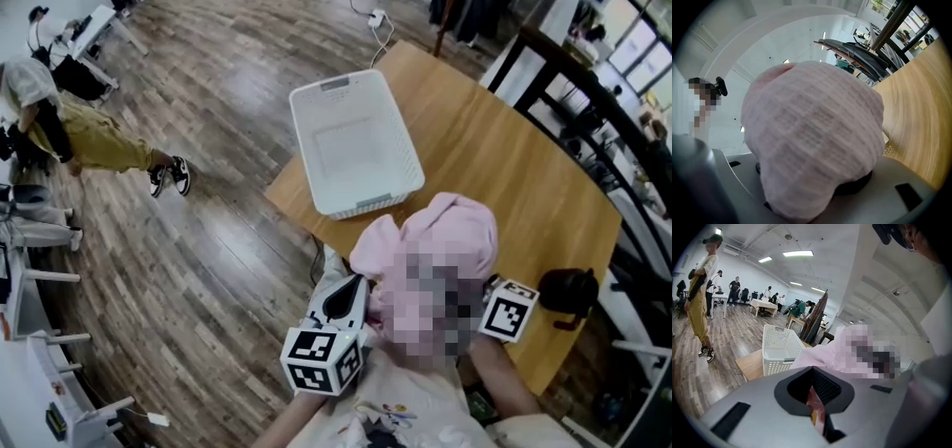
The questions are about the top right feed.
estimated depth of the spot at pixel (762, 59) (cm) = 155
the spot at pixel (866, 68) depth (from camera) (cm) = 67
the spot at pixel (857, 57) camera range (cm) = 64
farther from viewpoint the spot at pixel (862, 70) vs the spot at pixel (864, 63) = spot at pixel (862, 70)
